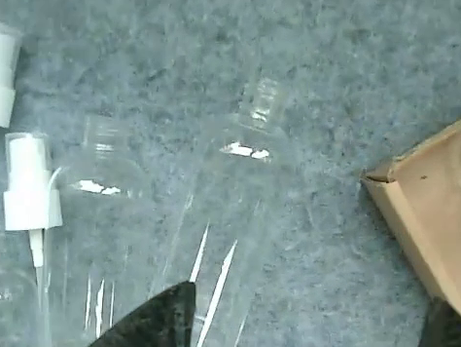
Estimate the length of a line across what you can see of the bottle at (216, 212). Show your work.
True span ≈ 3.9 cm
Edges: (185, 203), (266, 228)
Span in the image = √((266 − 185)² + (228 − 203)²) = 85 px
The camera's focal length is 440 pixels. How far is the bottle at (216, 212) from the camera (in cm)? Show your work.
Distance = focal length × true span ÷ span in the image = 440 × 3.9 ÷ 85 = 20.2 cm
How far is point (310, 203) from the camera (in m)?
0.198
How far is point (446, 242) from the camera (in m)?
0.195
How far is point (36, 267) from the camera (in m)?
0.207
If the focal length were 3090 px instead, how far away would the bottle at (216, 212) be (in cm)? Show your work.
Distance = focal length × true span ÷ span in the image = 3090 × 3.9 ÷ 85 = 141.8 cm
